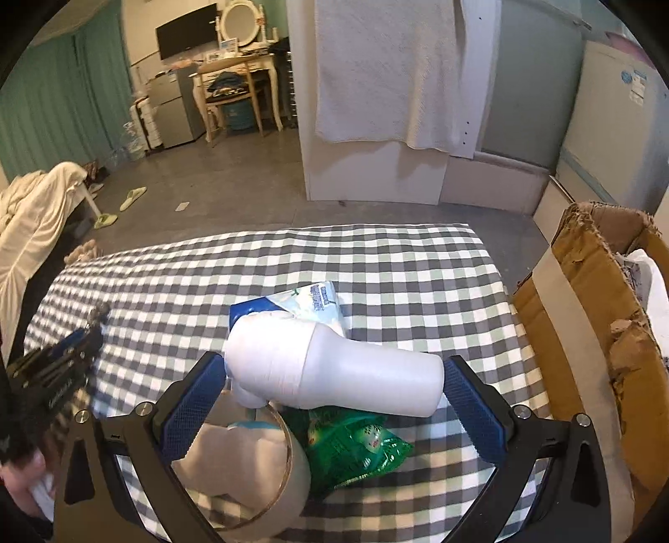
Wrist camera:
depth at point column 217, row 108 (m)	1.81
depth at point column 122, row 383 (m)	0.14
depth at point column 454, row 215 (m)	1.05
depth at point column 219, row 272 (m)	0.20
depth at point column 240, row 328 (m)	0.10
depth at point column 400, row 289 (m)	0.18
